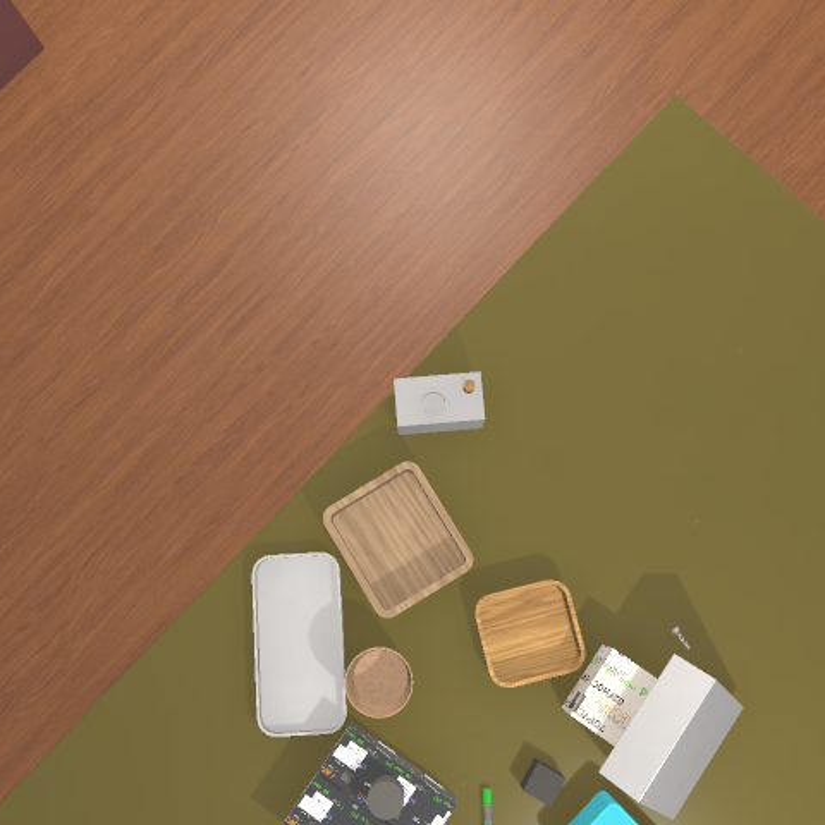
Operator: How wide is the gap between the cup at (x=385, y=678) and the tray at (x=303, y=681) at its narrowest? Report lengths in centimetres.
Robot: 0.6
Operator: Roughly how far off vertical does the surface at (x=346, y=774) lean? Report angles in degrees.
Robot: 90
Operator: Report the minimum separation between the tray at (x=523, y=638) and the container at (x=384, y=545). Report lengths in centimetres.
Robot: 2.9
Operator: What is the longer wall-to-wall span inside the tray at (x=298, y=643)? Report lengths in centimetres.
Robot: 16.6
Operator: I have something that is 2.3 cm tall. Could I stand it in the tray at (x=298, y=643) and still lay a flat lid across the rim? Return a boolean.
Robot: false
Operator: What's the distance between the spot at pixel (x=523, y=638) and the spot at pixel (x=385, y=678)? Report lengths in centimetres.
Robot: 13.9
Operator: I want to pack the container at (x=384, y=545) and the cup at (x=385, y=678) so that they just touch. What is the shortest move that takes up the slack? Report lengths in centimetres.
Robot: 2.7
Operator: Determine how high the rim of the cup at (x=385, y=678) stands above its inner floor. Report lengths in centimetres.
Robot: 4.9
